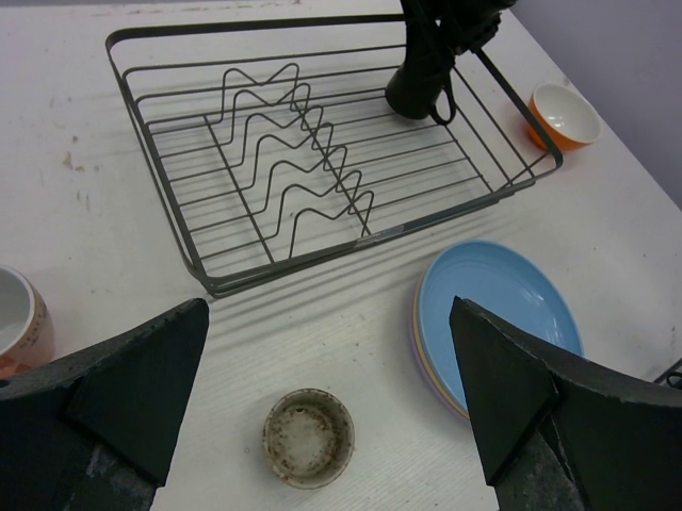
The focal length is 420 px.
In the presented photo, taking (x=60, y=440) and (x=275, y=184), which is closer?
(x=60, y=440)

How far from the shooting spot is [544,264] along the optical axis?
524 mm

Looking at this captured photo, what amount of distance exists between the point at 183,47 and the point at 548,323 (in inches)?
21.43

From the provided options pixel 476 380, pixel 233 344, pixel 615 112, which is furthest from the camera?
pixel 615 112

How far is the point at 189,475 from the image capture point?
1.039 feet

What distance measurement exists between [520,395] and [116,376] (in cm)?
9.3

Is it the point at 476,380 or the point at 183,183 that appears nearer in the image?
the point at 476,380

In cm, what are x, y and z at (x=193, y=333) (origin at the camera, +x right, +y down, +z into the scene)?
(-5.1, 2.5, 13.7)

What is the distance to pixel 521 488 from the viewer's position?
0.098m

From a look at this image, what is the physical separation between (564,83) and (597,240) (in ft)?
1.110

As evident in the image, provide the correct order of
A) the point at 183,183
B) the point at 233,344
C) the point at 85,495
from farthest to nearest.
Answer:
the point at 183,183 → the point at 233,344 → the point at 85,495

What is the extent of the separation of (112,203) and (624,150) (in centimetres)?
77.2

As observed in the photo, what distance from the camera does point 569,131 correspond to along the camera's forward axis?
2.084 ft

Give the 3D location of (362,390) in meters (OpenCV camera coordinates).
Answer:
(0.014, 0.122, 0.386)

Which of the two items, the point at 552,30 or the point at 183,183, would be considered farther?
the point at 552,30

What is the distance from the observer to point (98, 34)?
1.586ft

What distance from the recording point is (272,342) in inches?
15.00

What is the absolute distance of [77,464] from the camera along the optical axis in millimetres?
81

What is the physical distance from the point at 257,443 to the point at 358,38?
0.567 meters

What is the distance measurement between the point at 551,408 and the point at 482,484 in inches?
13.76

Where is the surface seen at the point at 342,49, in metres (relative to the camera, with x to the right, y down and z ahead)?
(-0.007, -0.303, 0.598)

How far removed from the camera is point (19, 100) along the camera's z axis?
416mm

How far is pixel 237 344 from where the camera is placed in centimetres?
37.1
